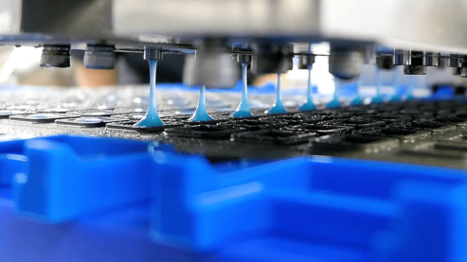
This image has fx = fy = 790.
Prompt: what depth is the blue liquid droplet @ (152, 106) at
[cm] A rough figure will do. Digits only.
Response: 33

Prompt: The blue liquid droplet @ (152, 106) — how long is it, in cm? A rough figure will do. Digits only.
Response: 3

